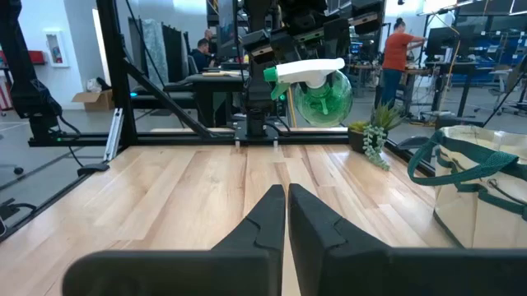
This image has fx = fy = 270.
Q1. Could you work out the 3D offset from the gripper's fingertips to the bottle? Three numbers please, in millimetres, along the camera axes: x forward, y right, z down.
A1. (259, 76, -83)

